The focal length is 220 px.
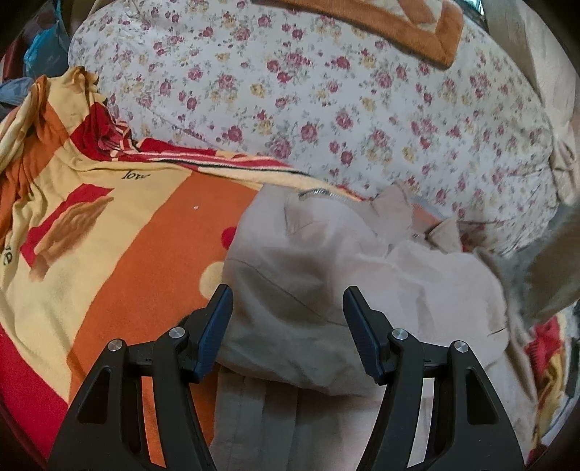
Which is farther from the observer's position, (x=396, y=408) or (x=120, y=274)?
(x=120, y=274)

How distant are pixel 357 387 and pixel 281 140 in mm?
315

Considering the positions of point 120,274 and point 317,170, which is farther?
point 317,170

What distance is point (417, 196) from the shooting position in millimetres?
331

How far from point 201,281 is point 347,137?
0.284 m

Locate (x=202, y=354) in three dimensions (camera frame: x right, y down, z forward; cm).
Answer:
(-3.0, 4.1, 6.6)

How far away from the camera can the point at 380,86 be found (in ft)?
0.937

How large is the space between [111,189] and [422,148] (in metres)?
0.483

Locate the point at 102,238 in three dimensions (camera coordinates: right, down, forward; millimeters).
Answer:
(-175, 1, 158)

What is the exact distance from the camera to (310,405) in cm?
10.7

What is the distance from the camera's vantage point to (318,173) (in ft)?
1.081

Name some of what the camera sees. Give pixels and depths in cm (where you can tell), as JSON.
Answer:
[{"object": "bulky floral quilt", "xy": [326, 108], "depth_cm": 29.7}, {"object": "beige jacket", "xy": [326, 283]}]

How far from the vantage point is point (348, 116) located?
30.0 centimetres

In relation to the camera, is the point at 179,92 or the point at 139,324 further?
the point at 179,92

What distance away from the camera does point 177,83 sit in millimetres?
277

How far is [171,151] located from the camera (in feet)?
0.968

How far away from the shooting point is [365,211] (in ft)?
0.964

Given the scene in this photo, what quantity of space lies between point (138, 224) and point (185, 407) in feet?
0.654
